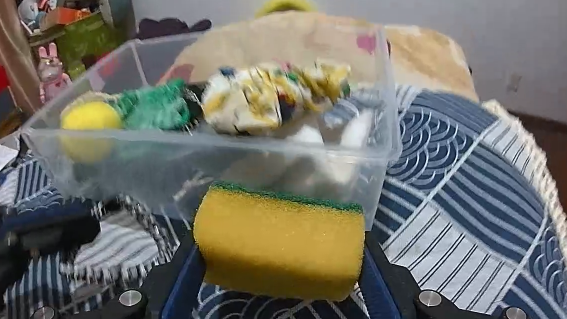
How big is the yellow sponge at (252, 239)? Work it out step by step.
Physical size ≈ 6.0 cm
Edge pixels: (193, 230), (362, 258)
Size in pixels = sqrt((362 - 193)^2 + (258 - 230)^2) = 171 px
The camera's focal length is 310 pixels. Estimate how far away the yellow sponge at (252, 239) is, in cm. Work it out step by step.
Distance from the camera = focal length * physical size / size in pixels = 310 * 6.0 / 171 = 10.9 cm
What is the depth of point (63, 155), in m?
0.182
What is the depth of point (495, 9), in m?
1.121
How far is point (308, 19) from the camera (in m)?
0.730
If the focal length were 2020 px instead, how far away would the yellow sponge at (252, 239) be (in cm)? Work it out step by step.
Distance from the camera = focal length * physical size / size in pixels = 2020 * 6.0 / 171 = 70.9 cm
